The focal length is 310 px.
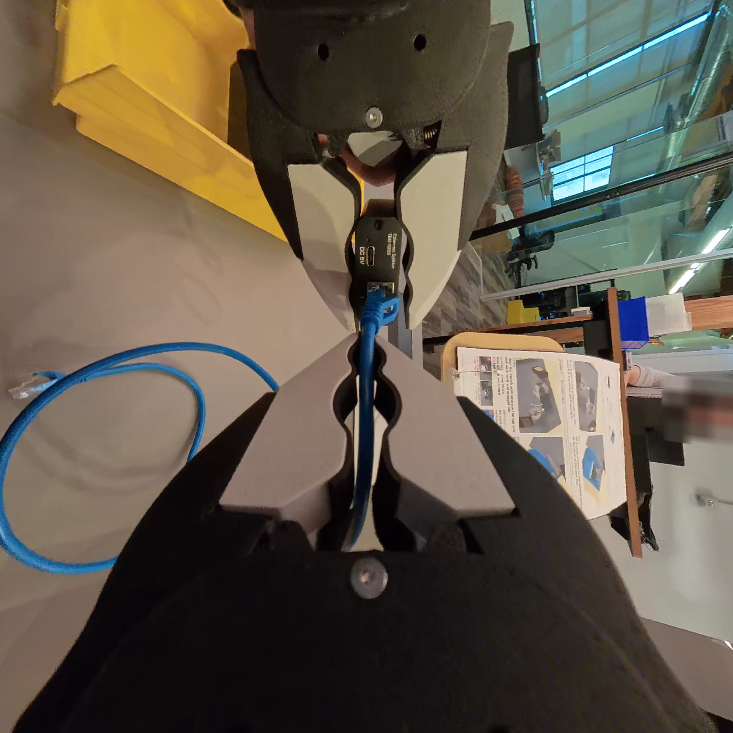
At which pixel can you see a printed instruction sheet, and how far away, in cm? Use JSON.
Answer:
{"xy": [555, 428], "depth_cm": 52.3}

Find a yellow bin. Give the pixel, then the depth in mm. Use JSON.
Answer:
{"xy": [139, 99], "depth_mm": 220}

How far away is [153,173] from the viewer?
1.002ft

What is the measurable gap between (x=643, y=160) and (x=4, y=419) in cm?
697.6

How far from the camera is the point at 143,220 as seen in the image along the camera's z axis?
0.295 meters

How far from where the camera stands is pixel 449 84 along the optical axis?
0.101 m

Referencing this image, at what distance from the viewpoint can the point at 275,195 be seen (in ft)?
0.426

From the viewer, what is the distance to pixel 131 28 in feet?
0.974

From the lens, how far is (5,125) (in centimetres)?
22.5

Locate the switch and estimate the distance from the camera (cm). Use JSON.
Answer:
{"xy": [375, 254], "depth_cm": 14.1}

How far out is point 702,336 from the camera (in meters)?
3.421

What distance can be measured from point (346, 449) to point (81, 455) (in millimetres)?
286

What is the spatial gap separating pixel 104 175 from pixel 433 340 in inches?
84.31

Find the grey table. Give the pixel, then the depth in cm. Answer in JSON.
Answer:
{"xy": [119, 257], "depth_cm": 27.8}

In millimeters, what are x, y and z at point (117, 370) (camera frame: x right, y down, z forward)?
(-215, 3, 265)

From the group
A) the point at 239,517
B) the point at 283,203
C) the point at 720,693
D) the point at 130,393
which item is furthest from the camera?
the point at 720,693

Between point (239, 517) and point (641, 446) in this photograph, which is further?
point (641, 446)

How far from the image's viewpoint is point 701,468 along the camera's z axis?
130.20 inches

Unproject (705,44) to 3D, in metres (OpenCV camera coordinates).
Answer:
(4.322, -4.108, 3.919)

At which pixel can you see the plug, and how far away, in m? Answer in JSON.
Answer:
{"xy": [376, 307], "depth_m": 0.135}

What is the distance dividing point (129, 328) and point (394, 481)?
1.024 ft

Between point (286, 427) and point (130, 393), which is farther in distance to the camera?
point (130, 393)
